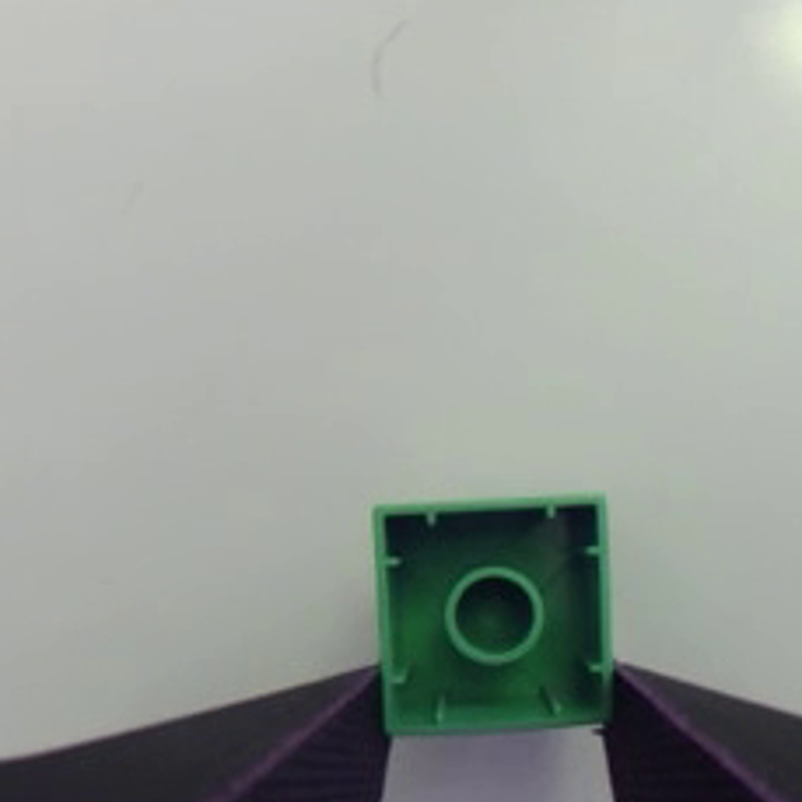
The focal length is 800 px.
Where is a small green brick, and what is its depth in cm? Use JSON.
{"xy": [499, 614], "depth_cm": 10.6}
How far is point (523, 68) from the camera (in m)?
0.151
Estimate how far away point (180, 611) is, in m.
0.148
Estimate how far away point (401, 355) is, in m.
0.147
